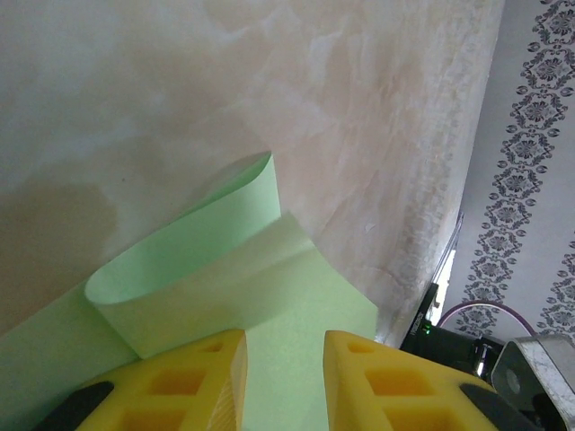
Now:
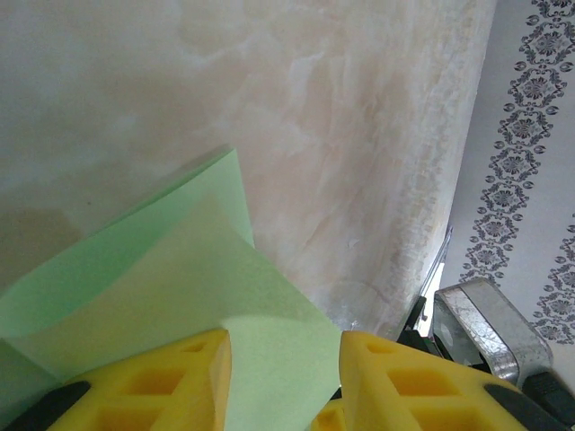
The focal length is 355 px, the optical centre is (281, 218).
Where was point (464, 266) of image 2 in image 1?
[476, 252]
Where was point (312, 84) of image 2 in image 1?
[331, 63]
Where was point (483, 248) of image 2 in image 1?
[495, 234]
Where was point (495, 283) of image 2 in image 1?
[508, 269]
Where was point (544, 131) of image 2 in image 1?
[559, 114]
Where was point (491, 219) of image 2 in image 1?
[504, 205]
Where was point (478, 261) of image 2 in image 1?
[490, 248]
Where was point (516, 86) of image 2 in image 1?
[529, 68]
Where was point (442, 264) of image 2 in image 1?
[453, 251]
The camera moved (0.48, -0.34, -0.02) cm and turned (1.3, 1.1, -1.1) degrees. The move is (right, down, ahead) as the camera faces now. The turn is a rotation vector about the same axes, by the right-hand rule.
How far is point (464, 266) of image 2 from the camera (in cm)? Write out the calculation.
Same point in image 1: (476, 252)
Lens distortion: small
With the camera's turn undone = (476, 252) rotated by (-1.3, -1.1, 1.1) degrees = (467, 263)
Disparity in x = 467 − 464 = 3 px, too small to triangulate
Depth ≈ 68.3 cm
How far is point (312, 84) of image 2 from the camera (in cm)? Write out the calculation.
Same point in image 1: (331, 63)
Lens distortion: small
With the camera's turn undone = (331, 63) rotated by (-1.3, -1.1, 1.1) degrees = (326, 74)
Disparity in x = 326 − 312 = 14 px
Pixels from centre = 326 − 281 = 45 px
Depth = (focal length × move right − pixels from centre × move ahead) / disparity = (355 × 0.48 − 45 × (-0.02)) / 14 = (170.4 − (-0.9)) / 14 = 171.3 / 14 = 12.2 cm
